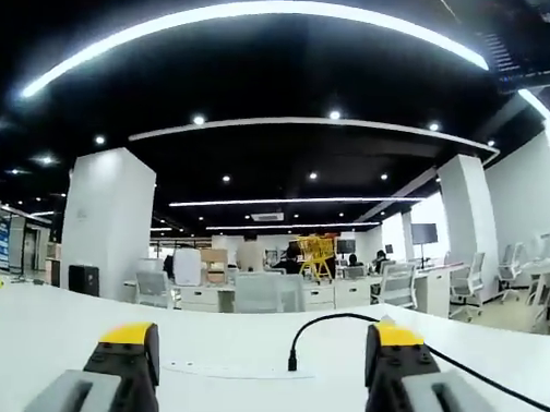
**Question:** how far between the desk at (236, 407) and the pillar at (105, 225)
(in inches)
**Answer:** My estimate is 111.7 in.

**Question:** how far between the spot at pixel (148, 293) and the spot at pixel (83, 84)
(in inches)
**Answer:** My estimate is 105.4 in.

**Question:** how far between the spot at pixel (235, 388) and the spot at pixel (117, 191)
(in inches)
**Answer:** My estimate is 114.7 in.

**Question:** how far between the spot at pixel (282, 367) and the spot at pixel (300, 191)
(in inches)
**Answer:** My estimate is 198.3 in.

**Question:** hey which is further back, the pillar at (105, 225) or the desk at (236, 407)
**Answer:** The farther one is the pillar.

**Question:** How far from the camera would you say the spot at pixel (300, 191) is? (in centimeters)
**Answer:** About 532.3 cm from the camera.

